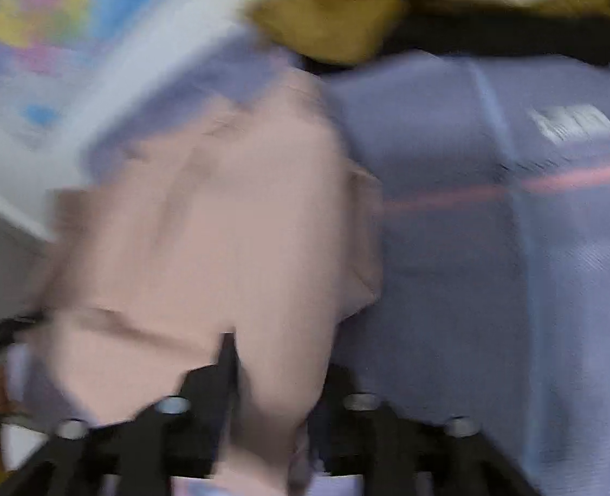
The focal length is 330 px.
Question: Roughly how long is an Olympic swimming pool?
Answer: About 50 metres

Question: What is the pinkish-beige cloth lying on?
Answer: It is lying partly on a blue-grey fabric with coloured stripes.

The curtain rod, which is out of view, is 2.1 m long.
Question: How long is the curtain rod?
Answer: 2.1 m

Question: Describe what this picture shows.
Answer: A blurry view from a gripper shows its dark jaws at a pinkish-beige cloth, with a blue-grey striped fabric beside it and a mustard-coloured item at the top.

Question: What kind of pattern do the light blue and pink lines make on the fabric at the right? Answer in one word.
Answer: Plaid

Question: In this picture, how far from the camera is the point seen at (533, 287)? (in inches) Just the number.
Answer: 3.6

